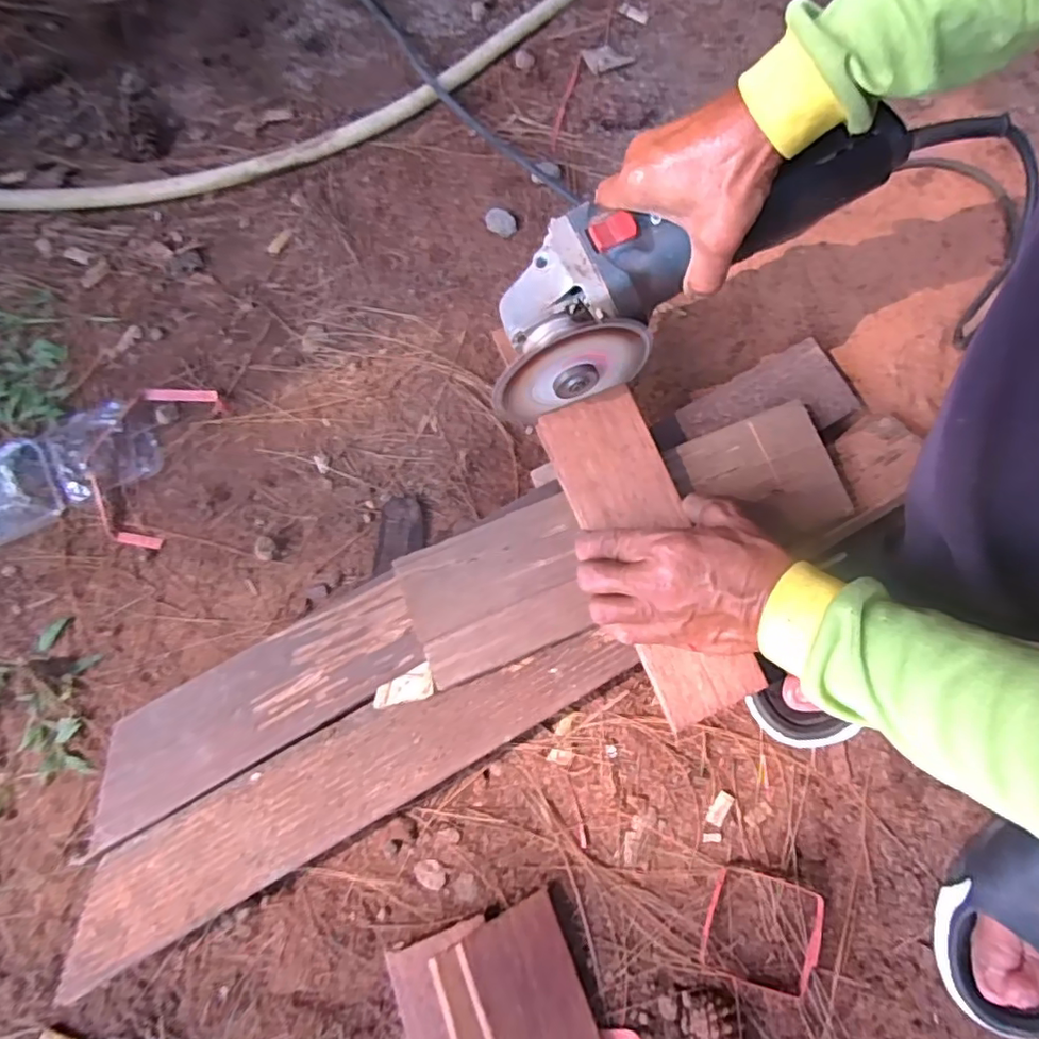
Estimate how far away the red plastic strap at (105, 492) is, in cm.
50.8
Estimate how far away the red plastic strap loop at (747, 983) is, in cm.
41.9
